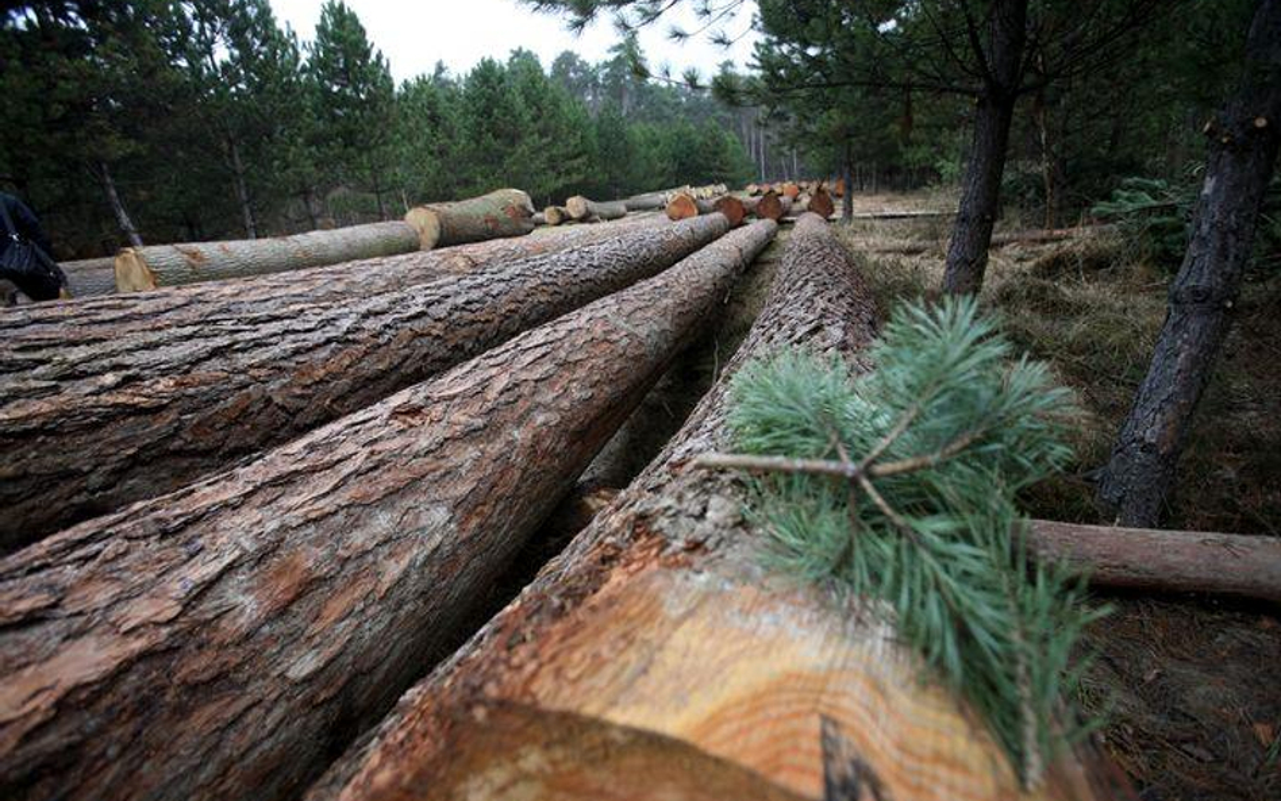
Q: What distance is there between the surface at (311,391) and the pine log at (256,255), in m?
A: 2.55
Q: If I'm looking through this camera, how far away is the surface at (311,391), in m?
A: 1.67
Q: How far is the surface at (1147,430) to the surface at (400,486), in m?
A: 1.98
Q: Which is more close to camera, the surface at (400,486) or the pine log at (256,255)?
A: surface at (400,486)
